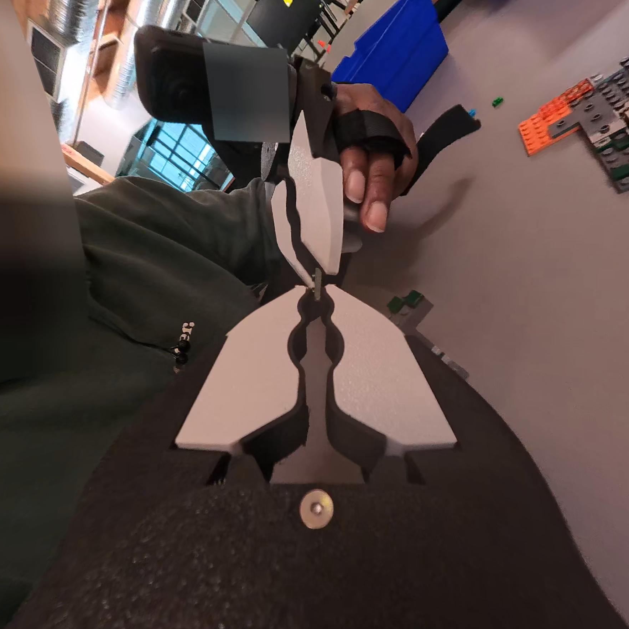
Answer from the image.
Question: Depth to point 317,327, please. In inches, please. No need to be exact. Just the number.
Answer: 13

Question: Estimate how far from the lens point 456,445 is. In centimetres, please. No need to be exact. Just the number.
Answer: 6

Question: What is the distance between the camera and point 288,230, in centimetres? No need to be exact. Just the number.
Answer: 17

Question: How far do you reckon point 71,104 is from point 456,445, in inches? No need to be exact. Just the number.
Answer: 212

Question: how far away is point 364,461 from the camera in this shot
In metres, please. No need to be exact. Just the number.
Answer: 0.07

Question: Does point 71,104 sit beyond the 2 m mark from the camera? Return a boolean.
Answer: True

